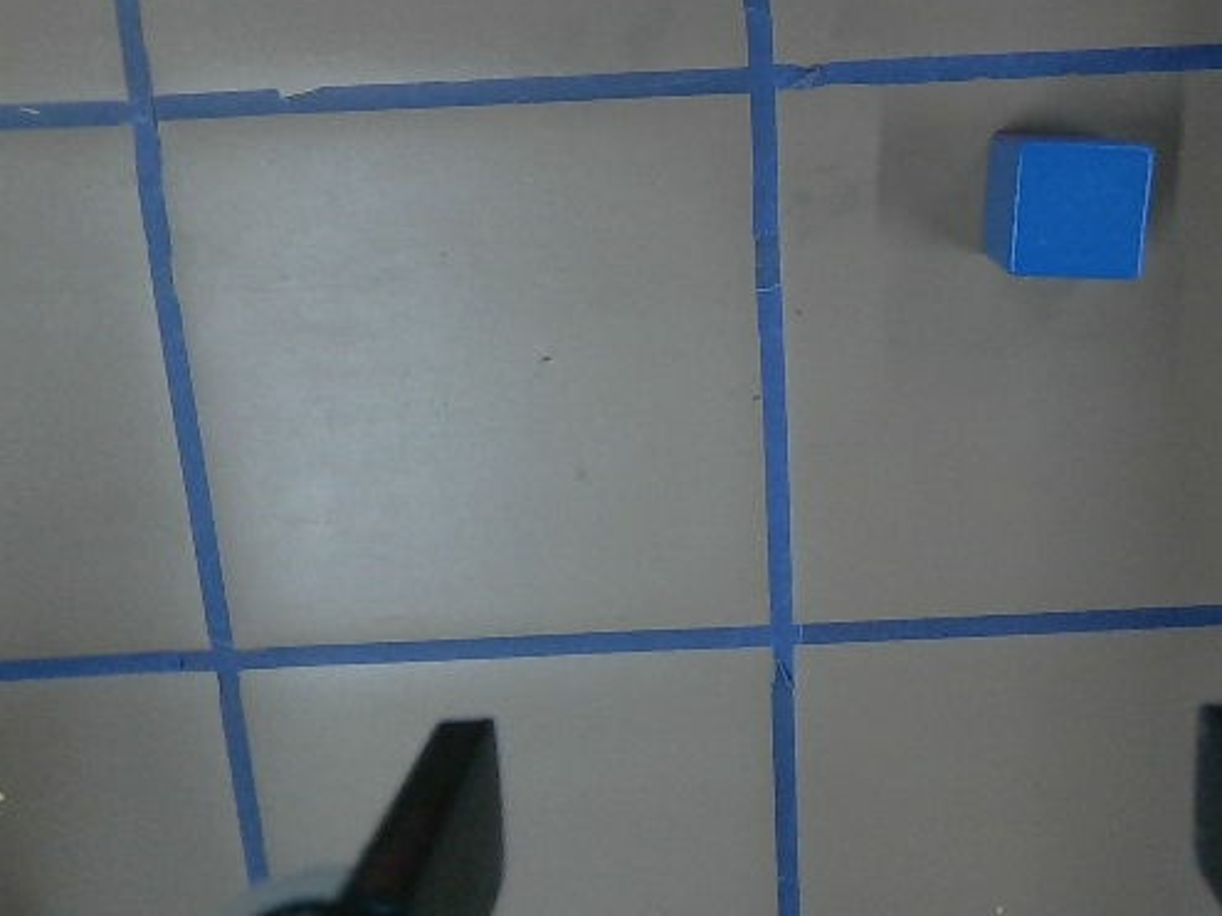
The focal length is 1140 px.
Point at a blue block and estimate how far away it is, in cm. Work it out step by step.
Pixel: (1065, 198)
Edge pixels: (1062, 278), (1072, 140)
Apparent size = √((1072 - 1062)² + (278 - 140)²) = 138 px
Actual size ≈ 5.0 cm
Distance = focal length × actual size / apparent size = 1140 × 5.0 / 138 = 41.3 cm
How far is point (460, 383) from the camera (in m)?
0.477
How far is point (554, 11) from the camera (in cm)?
44.5
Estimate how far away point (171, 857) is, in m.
0.524
